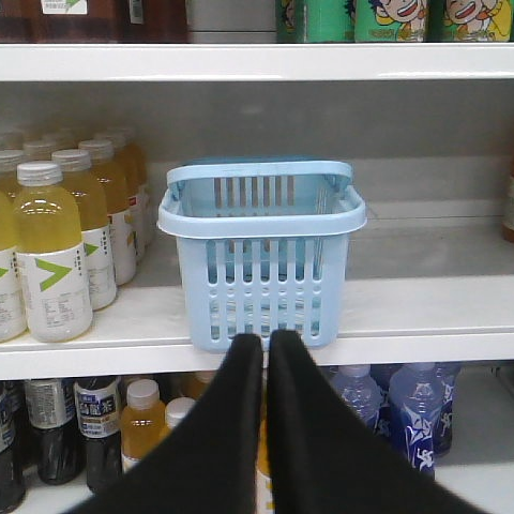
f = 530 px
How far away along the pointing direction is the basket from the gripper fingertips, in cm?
33.5 cm.
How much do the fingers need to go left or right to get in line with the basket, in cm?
0.2 cm left.
